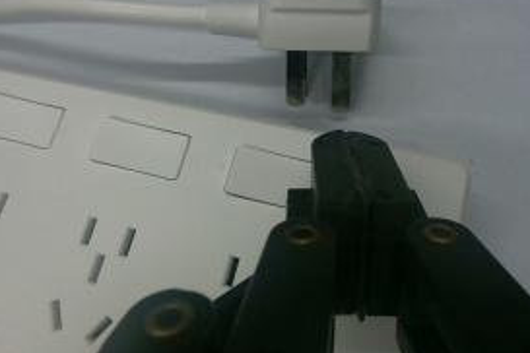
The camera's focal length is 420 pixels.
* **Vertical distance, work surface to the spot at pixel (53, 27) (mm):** 0
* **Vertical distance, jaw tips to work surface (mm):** 25
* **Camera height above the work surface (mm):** 135
